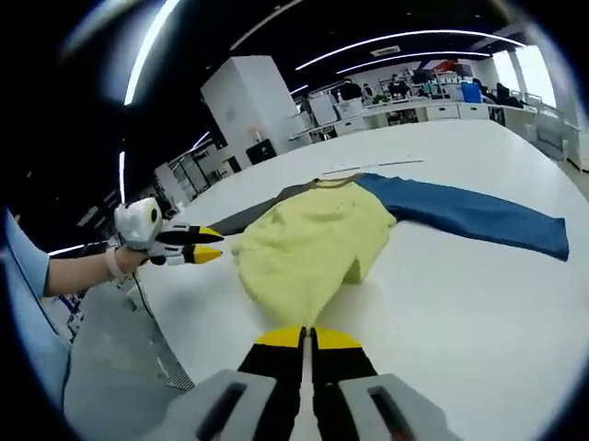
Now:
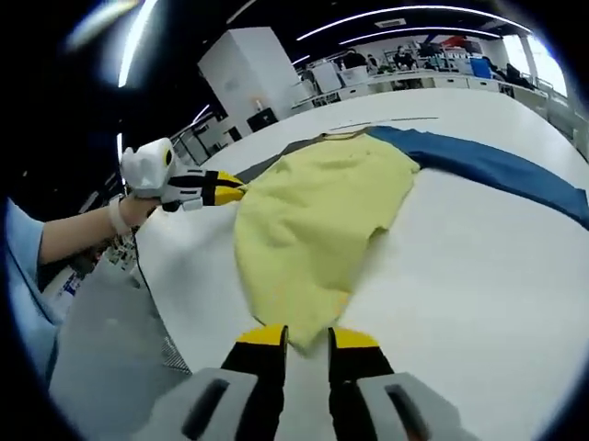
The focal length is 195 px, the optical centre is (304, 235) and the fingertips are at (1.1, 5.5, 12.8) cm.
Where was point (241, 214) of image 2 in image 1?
[242, 258]
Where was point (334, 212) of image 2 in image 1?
[318, 267]
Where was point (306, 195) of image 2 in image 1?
[296, 249]
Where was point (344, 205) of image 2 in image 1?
[327, 260]
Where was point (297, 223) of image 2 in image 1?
[288, 279]
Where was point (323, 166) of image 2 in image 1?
[313, 218]
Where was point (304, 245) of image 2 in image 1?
[293, 294]
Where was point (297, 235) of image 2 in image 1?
[286, 288]
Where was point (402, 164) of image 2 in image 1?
[381, 218]
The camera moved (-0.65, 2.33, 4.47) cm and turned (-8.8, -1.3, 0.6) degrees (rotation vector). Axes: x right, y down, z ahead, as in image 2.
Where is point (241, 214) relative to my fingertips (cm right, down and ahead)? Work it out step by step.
In image 1: (242, 258)
Lens distortion: too large to triangulate
Depth ≈ 22.0 cm
Right of the camera ≈ -7.4 cm
Down from the camera ≈ -2.5 cm
From the fingertips = (right, down, depth) - fingertips = (-7.4, -2.5, 22.0) - (1.1, 5.5, 12.8) = (-8.5, -8.0, 9.2) cm
Would the fingertips close on that exact spot? no
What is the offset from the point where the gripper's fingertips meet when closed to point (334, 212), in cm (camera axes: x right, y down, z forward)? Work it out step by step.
In image 1: (318, 267)
Lens distortion: small
With the camera's turn undone = (318, 267) rotated by (8.8, 1.3, -0.6) degrees = (322, 237)
Parallax in y = 237 - 212 = 25 px
Pixels from centre = 237 - 235 = 2 px
Depth = (focal length * move down - pixels from centre * move ahead) / parallax = (195 * 2.33 - 2 * 4.47) / 25 = (454.35 - 8.94) / 25 = 445.41 / 25 = 17.8 cm
Right of the camera = (x - centre x) * depth / focal length = (334 - 304) * 17.8 / 195 = 2.7 cm
Down from the camera = (y - centre y) * depth / focal length = (212 - 235) * 17.8 / 195 = -2.1 cm
From the fingertips = (right, down, depth) - fingertips = (2.7, -2.1, 17.8) - (1.1, 5.5, 12.8) = (1.6, -7.6, 5.0) cm
Would the fingertips close on that exact spot? no
